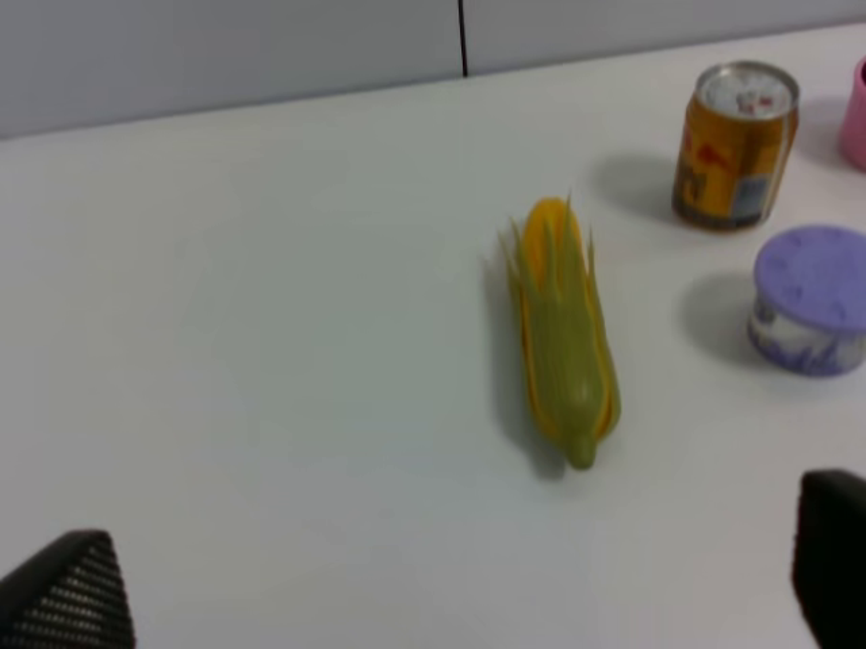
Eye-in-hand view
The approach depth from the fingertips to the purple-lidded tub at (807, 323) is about 29.8 cm.
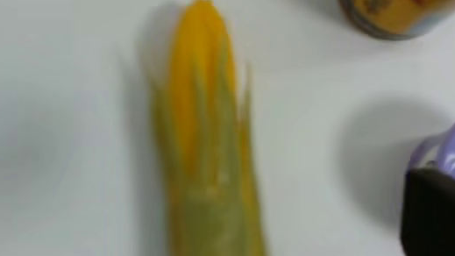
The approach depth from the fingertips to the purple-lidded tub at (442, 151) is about 8.3 cm.
